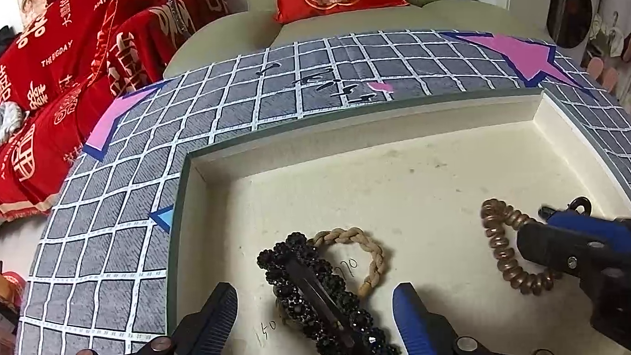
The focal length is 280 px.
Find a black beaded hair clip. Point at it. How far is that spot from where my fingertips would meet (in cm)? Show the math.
Where the fingertips would meet: pixel (314, 287), depth ≈ 13.1 cm
Black beaded hair clip: pixel (328, 313), depth ≈ 12.1 cm
Forward = object depth - fingertip depth = 12.1 - 13.1 = -1.0 cm
Right of the fingertips ≈ 0.6 cm
Down from the fingertips ≈ 0.9 cm
Total distance = √(forward² + right² + down²) = √((-1.0)² + 0.6² + 0.9²) = 1.5 cm
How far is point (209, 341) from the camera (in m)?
0.084
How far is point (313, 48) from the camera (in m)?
0.309
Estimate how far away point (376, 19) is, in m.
0.625
